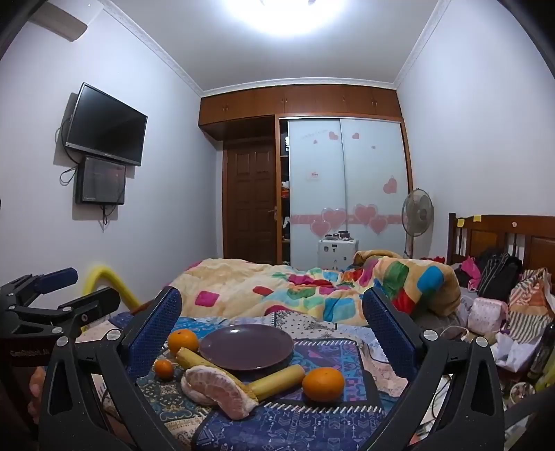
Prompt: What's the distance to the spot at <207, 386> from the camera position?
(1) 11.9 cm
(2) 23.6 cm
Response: 2

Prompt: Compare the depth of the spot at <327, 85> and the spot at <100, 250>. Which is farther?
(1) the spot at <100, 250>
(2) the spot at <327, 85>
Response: 2

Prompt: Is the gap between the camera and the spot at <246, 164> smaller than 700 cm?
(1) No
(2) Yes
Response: 2

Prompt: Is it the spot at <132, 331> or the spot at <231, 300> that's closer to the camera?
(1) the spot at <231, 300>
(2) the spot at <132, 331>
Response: 2

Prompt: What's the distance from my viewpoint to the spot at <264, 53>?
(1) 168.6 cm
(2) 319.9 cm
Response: 1

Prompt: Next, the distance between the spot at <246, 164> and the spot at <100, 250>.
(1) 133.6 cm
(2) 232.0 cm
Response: 2

